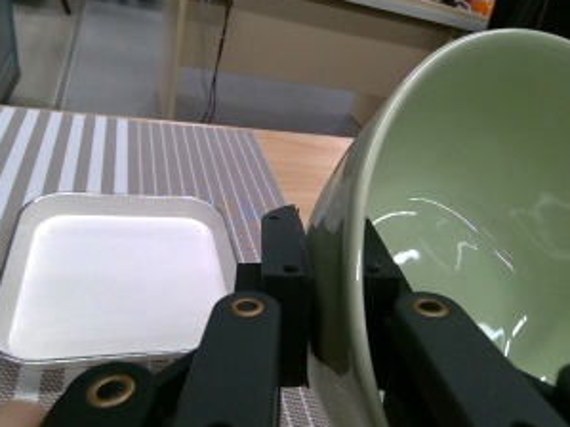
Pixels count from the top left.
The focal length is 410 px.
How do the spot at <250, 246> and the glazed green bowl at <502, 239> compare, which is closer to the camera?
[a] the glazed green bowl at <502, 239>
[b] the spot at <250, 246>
[a] the glazed green bowl at <502, 239>
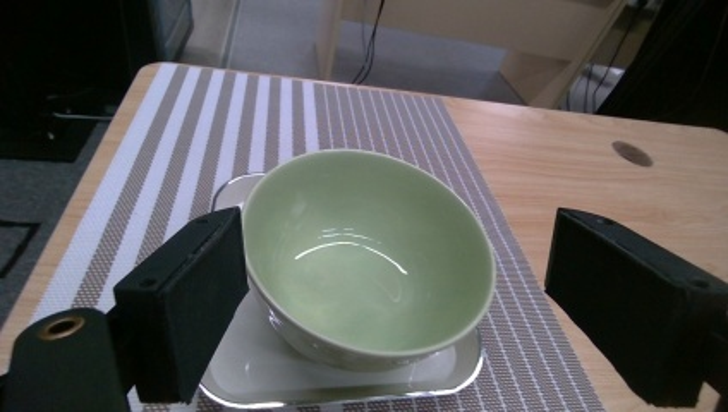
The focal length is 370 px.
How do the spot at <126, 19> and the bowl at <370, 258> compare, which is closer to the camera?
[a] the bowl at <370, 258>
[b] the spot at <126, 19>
[a] the bowl at <370, 258>
